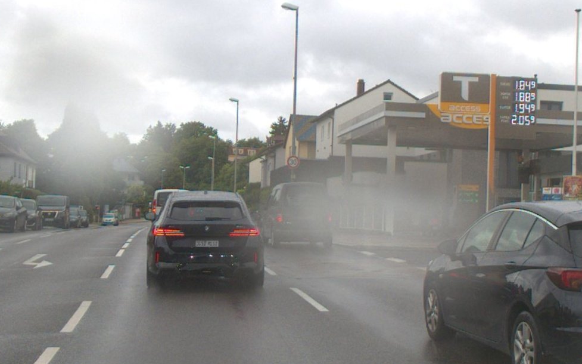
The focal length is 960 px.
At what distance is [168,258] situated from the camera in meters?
14.1

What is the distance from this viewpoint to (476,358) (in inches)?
358

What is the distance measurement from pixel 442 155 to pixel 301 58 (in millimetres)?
18086

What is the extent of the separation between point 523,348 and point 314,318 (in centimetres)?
410

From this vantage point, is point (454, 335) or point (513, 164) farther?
point (513, 164)

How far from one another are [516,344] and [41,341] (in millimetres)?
4714

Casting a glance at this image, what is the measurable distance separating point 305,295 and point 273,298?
0.50 metres

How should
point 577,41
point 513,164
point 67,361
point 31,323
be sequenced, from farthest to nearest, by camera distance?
point 513,164
point 577,41
point 31,323
point 67,361

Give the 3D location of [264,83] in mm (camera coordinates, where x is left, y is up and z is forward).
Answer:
(1248, 4414, 45457)

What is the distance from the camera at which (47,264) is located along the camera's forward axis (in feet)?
65.0

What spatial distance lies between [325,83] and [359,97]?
114 ft

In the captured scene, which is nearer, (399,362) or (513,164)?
(399,362)

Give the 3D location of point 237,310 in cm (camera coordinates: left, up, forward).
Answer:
(79, -182, 1426)

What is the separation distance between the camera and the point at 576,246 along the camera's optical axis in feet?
23.2

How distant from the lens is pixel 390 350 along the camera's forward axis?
945 centimetres

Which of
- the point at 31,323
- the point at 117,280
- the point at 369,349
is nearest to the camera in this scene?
the point at 369,349

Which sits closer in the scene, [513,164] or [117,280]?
[117,280]

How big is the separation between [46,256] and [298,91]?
2406 centimetres

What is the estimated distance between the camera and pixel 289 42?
45.8m

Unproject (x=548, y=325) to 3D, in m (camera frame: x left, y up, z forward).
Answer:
(-1.94, -1.03, 7.36)

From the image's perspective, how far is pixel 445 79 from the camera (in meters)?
30.7

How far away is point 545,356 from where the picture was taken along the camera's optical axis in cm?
715

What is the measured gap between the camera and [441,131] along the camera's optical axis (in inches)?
1768
